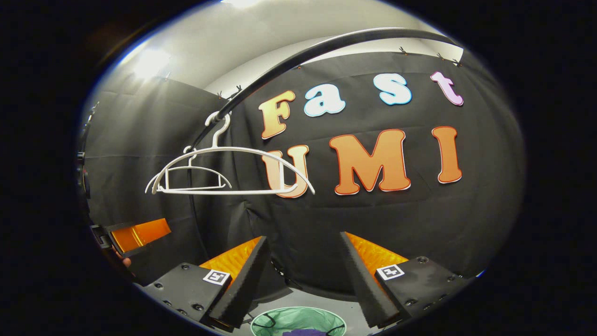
**Question:** distance from the spot at (x=317, y=275) to the spot at (x=242, y=162)?
A: 108.9 cm
B: 60.0 cm
**Answer:** A

**Question:** How far into the scene is the spot at (x=242, y=162), counting from the camera?
A: 54.1 cm
B: 102.4 cm
**Answer:** B

**Question:** Which is farther from the spot the photo was taken from, the spot at (x=334, y=132) or the spot at (x=252, y=142)?
A: the spot at (x=334, y=132)
B: the spot at (x=252, y=142)
**Answer:** B

**Question:** Which is further off, the spot at (x=276, y=254) or the spot at (x=377, y=158)?
A: the spot at (x=377, y=158)
B: the spot at (x=276, y=254)
**Answer:** B

**Question:** Give the depth of the spot at (x=287, y=158) relative to the camera.
A: 55.6 cm
B: 87.0 cm
**Answer:** B

**Question:** distance camera the spot at (x=317, y=275)
A: 41.3 cm
B: 83.5 cm
**Answer:** B

